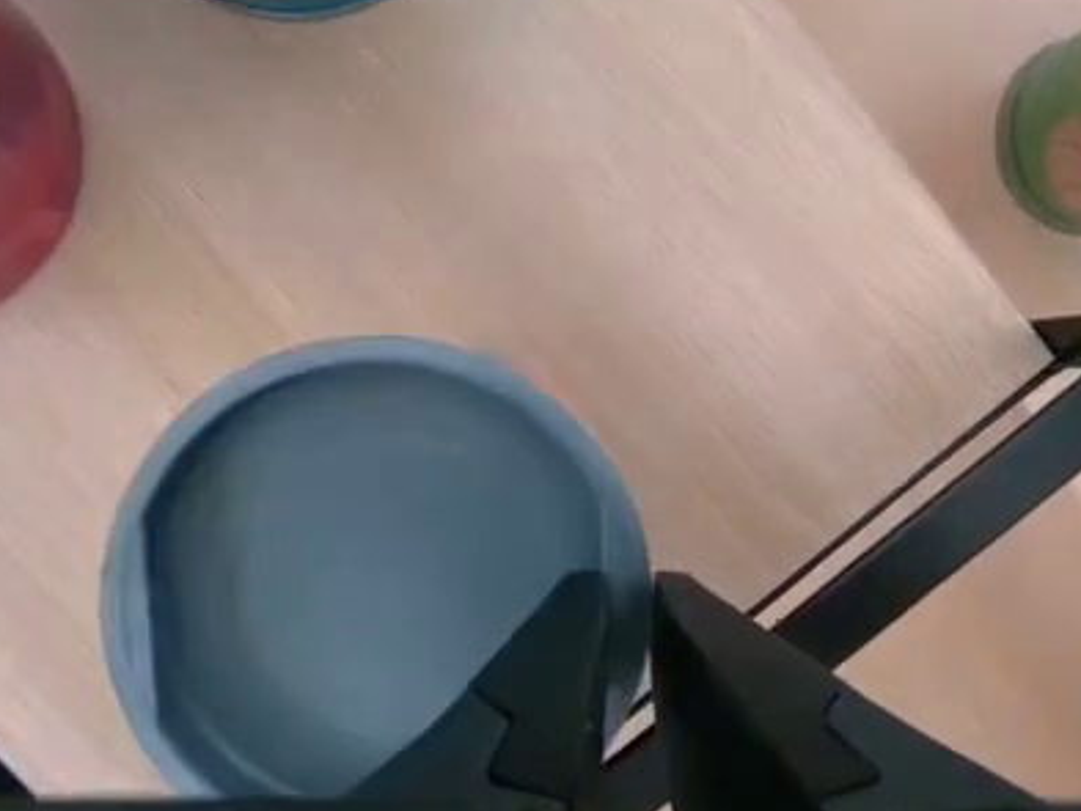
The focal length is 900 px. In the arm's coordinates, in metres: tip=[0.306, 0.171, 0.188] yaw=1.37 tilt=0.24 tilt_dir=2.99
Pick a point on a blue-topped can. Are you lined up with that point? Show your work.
Blue-topped can: pixel (350, 559)
Where the gripper would land: (613, 525)
Offset right in the picture ~ -0.035 m
Offset up in the picture ~ 0.006 m (measured in the arm's xy plane; from this camera angle, the point appears below the landing spot)
Picture right, in the arm's axes = (cos(yaw), sin(yaw)) = (cos(1.37), sin(1.37)) = (0.199, 0.980)
Picture up, in the arm's axes = (-sin(yaw), cos(yaw)) = (-0.980, 0.199)
Move = offset right * picture right + offset up * picture up = -0.035 * (0.199, 0.980) + 0.006 * (-0.980, 0.199) = (-0.013, -0.033) m
Goal = tip + move = (0.306, 0.171) + (-0.013, -0.033) = (0.293, 0.138) m
Length of the move = sqrt((-0.013)**2 + (-0.033)**2) = 0.035 m
Lined up (within 0.02 m)? 0.035 >= 0.02, so no
